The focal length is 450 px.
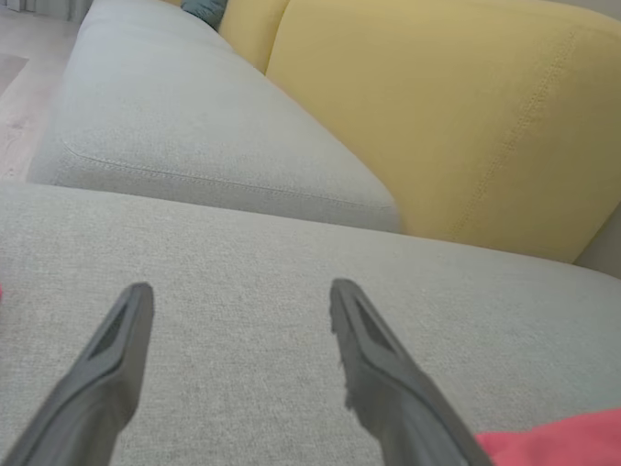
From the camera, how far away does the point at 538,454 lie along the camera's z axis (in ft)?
0.71

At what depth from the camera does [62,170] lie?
52.6 cm

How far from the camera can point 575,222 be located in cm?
80.1

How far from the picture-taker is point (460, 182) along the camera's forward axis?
2.443ft

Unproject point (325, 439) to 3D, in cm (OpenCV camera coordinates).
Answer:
(0.8, 10.6, 22.7)

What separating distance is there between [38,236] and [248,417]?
195 mm

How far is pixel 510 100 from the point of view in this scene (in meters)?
0.69

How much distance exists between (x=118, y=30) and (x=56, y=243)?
3.833 ft

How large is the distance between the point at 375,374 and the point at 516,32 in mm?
761

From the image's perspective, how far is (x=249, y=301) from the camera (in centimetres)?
30.2

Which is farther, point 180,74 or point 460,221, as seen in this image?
point 180,74

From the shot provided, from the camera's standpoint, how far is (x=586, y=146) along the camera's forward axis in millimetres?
716

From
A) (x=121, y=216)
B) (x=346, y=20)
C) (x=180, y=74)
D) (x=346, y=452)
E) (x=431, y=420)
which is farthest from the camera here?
(x=346, y=20)

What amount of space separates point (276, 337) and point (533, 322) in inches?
10.21

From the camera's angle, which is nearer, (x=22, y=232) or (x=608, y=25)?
(x=22, y=232)

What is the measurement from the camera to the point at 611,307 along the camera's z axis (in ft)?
1.81

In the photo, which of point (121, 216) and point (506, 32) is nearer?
point (121, 216)

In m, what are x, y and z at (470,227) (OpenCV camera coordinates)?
(0.247, -0.008, 0.751)

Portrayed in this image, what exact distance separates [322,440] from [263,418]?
3.2 cm

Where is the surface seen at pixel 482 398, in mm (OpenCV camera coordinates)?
(110, 107, 300)

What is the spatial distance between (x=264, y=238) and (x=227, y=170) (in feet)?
0.80

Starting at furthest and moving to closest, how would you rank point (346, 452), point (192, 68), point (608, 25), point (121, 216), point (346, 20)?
1. point (346, 20)
2. point (192, 68)
3. point (608, 25)
4. point (121, 216)
5. point (346, 452)

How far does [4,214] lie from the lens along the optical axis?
11.89 inches
